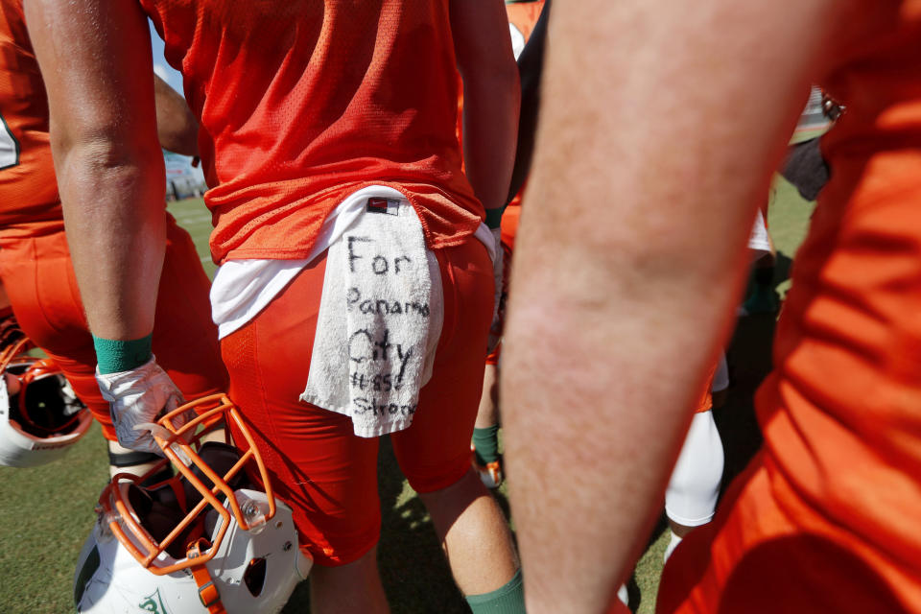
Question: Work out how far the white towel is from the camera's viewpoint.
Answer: Approximately 66.4 centimeters

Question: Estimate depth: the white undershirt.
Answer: Approximately 67.0 centimeters

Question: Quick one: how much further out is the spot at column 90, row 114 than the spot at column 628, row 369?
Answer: Approximately 33.9 centimeters

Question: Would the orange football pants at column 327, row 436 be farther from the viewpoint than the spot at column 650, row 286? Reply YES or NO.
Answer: YES

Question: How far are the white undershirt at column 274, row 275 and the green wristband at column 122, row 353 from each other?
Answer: Approximately 28.1 centimeters

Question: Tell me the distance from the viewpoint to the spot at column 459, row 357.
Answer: Approximately 78.0 centimeters

